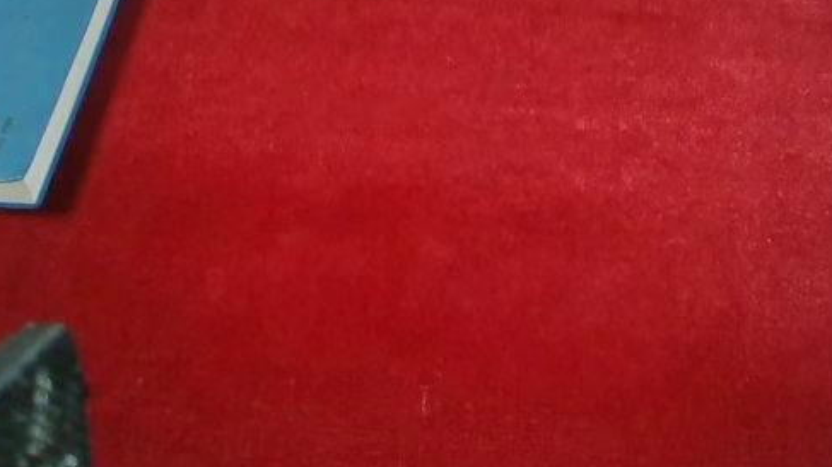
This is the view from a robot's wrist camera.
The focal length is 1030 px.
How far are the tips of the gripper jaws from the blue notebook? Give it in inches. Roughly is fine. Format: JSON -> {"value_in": 16}
